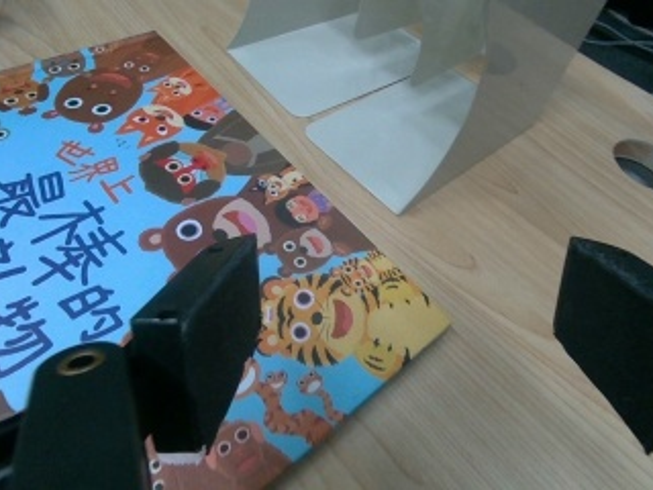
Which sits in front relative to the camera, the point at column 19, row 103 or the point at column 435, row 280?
point at column 435, row 280
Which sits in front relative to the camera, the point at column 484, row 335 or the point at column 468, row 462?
point at column 468, row 462
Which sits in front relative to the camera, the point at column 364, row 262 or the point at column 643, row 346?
point at column 643, row 346
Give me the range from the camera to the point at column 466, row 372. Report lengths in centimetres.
18.7
